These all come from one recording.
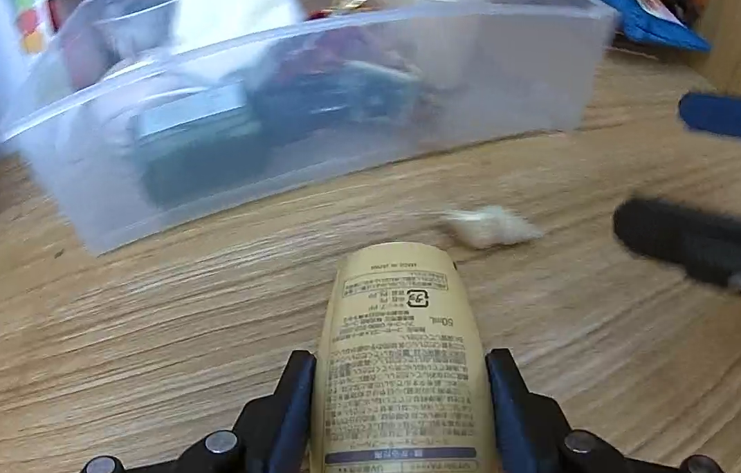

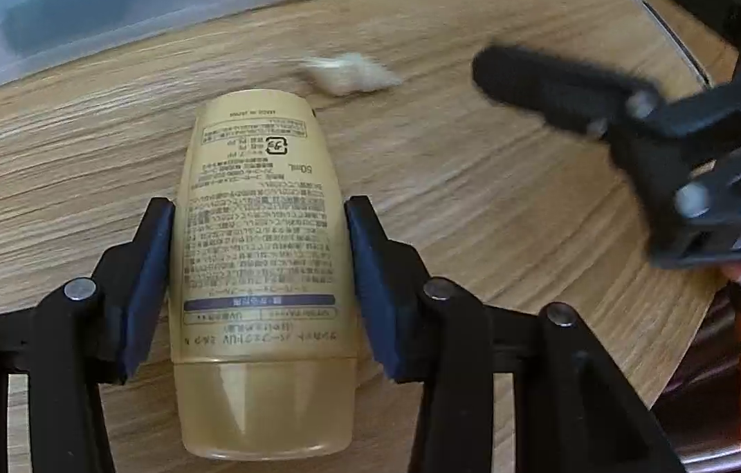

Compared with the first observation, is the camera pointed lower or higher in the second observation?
Lower
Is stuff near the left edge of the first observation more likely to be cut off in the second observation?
Yes
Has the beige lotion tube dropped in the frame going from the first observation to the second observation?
No
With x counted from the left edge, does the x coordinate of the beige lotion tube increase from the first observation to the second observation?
No
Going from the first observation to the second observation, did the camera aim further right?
Yes
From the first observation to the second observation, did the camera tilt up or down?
Down
